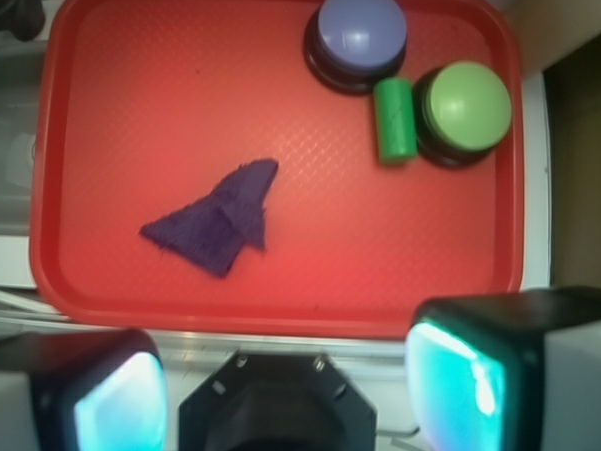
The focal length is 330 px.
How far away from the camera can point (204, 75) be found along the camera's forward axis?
280 mm

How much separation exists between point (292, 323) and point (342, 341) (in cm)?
4.6

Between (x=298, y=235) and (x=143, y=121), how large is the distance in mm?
164

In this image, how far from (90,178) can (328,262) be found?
21.3cm

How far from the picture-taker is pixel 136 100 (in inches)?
10.81

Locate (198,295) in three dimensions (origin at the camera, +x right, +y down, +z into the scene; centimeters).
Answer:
(-8.4, 5.8, 26.9)

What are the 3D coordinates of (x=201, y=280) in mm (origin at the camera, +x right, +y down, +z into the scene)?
(-82, 45, 269)

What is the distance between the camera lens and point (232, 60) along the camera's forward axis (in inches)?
11.13

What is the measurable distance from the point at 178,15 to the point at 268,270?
23.9cm

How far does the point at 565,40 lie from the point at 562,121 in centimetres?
9.0

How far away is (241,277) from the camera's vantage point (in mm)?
271

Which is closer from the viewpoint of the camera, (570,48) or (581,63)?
(570,48)

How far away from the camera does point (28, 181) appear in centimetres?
27.2

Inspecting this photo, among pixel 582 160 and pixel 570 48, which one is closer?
pixel 570 48

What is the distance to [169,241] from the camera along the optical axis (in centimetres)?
26.4

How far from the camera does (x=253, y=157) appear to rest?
0.278m

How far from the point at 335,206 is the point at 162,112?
0.550 ft

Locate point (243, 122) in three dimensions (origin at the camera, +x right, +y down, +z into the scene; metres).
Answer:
(-0.048, -0.087, 0.279)

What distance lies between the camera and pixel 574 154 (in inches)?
11.41

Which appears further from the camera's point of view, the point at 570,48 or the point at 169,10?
the point at 169,10

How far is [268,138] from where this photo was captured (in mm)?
280
